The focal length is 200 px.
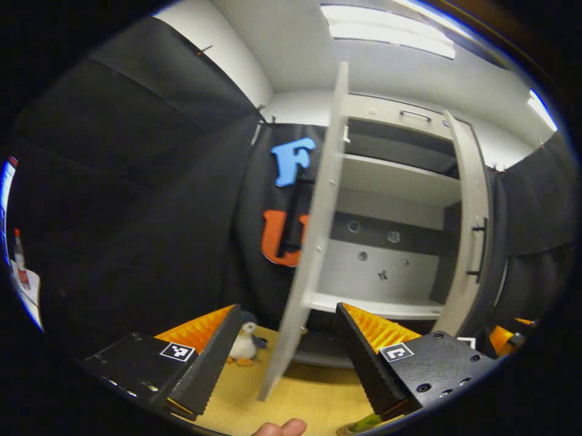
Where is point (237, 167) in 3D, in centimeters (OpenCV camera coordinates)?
(-29.6, -32.2, 102.0)

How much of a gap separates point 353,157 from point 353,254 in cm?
38.0

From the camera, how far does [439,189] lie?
0.49 meters

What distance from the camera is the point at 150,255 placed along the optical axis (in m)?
0.52

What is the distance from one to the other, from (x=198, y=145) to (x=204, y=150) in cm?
4.3

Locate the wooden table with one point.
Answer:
(316, 396)

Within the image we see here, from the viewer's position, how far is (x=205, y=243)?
0.80 metres

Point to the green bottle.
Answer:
(367, 423)

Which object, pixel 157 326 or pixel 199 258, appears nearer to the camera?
pixel 157 326

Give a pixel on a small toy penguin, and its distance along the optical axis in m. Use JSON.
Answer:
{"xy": [245, 345], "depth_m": 0.448}

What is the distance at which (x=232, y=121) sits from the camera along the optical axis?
919 millimetres

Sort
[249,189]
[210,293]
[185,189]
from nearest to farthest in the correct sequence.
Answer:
1. [185,189]
2. [210,293]
3. [249,189]

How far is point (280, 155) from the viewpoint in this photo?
1.15 metres

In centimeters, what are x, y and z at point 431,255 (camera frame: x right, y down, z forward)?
(53.9, 16.0, 58.9)

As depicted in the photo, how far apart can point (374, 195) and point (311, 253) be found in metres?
0.58

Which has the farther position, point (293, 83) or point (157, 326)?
point (293, 83)

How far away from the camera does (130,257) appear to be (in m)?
0.45

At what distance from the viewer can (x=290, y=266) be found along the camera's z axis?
94.2 cm

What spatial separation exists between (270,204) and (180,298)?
2.368ft

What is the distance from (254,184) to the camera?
1.08 m
